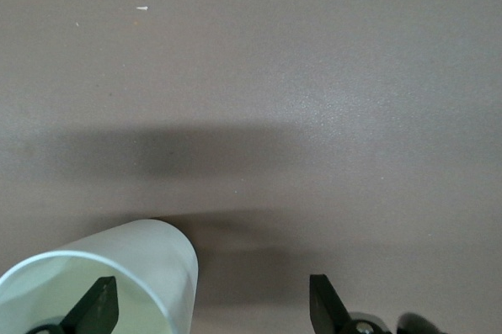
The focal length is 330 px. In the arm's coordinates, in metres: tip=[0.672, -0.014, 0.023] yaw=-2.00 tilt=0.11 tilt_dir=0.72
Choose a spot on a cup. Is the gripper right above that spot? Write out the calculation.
Cup: at (131, 268)
Where the gripper would land: (213, 279)
Error right in the image ≈ -0.020 m
Error up in the image ≈ 0.026 m
Image right, in the arm's axes = (cos(yaw), sin(yaw)) = (cos(-2.00), sin(-2.00)) = (-0.416, -0.909)
Image up, in the arm's axes = (-sin(yaw), cos(yaw)) = (0.909, -0.416)
Move = error right × image right + error up × image up = -0.020 × (-0.416, -0.909) + 0.026 × (0.909, -0.416) = (0.032, 0.007) m
New position = tip + move = (0.672, -0.014) + (0.032, 0.007) = (0.704, -0.007) m
Length of the move = √(0.032² + 0.007²) = 0.033 m
Lined up (within 0.02 m)? 0.033 ≥ 0.02, so no
